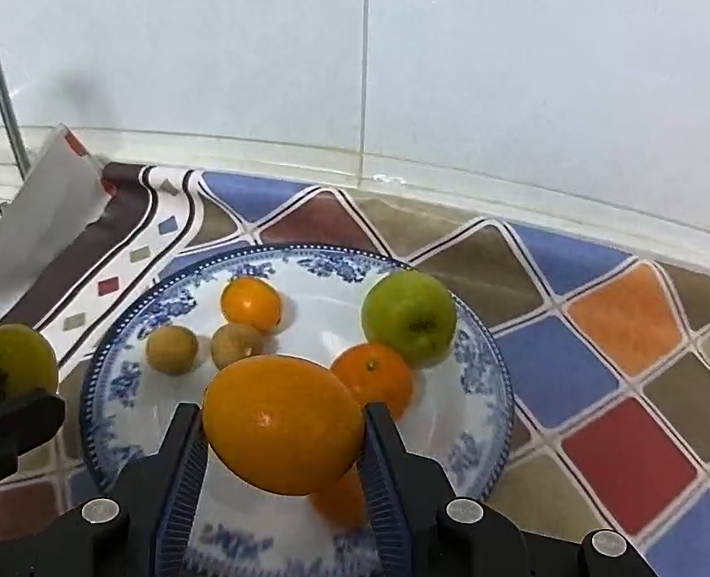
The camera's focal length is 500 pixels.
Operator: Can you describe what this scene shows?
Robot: A dark gripper is holding an orange fruit above a white plate with a blue floral pattern. Several other fruits, in orange, green and light brown, sit on the plate. The plate rests on a colorful diamond-patterned cloth in front of a pale tiled wall.
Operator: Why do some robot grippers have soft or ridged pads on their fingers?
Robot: The pads add friction and help the gripper hold objects without slipping.
Operator: Who is nearer to the camera, the blue-patterned plate at pixel (x=478, y=454) or the table at pixel (x=640, y=373)?
Robot: the blue-patterned plate
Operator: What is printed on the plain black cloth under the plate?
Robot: The cloth isn't plain black; it has a multicolored diamond pattern.
Operator: Range to the spot at (x=191, y=209)?
Robot: 14.1 inches
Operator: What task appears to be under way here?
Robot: The gripper seems to be picking up a fruit from the plate or placing one onto it.
